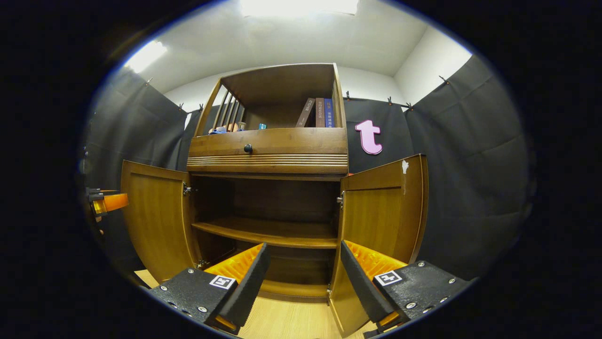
the spot at (186, 134) depth from viewpoint	1.043 m
the bare shelf at (268, 232) z-depth	0.545 m
the spot at (248, 77) depth (from camera)	0.644 m
depth of the spot at (374, 202)	0.233 m
